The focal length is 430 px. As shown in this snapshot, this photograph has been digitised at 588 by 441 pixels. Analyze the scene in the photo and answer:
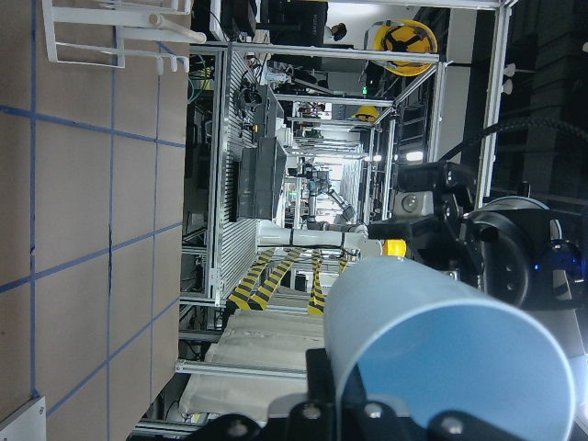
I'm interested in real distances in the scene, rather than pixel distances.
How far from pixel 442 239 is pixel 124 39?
870 millimetres

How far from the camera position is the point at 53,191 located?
2.226 ft

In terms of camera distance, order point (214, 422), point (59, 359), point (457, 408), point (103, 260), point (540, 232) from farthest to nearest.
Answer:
point (103, 260), point (59, 359), point (540, 232), point (457, 408), point (214, 422)

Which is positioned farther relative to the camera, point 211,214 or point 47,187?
point 211,214

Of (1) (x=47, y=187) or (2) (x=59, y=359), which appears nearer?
(1) (x=47, y=187)

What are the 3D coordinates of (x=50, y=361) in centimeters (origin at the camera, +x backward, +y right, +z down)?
(-70.1, -40.7, 23.0)

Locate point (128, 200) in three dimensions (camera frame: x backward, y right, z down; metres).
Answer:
(-0.953, -0.376, -0.048)

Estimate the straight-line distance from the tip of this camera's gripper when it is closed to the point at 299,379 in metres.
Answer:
1.372

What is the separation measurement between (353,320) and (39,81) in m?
0.669

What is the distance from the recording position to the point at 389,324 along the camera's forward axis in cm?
12.0

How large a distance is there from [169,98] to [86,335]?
654mm

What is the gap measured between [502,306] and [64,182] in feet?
2.426

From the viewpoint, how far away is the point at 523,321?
0.447 feet

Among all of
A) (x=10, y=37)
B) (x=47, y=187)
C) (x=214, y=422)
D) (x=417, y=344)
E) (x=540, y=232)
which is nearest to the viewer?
(x=214, y=422)

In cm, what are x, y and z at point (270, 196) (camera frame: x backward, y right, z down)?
(-211.6, -12.9, -13.0)

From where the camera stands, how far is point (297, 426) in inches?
4.24

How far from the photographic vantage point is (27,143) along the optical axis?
1.998ft

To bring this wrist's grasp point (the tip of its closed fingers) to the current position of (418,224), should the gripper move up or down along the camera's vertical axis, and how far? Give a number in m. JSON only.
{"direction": "up", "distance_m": 0.056}

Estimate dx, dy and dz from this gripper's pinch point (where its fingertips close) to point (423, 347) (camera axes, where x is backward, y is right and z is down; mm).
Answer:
(-37, 46, 1)

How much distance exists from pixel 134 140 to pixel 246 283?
156.7 centimetres

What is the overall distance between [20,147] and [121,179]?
0.318 m

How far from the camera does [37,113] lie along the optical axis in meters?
0.624

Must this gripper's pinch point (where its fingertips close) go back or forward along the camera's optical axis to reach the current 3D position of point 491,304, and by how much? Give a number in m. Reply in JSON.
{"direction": "back", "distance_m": 0.036}

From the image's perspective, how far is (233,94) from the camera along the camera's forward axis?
6.590ft

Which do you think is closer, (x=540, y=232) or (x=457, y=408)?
(x=457, y=408)

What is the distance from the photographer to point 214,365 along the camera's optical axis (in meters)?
1.437

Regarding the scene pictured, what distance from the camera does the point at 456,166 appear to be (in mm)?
221
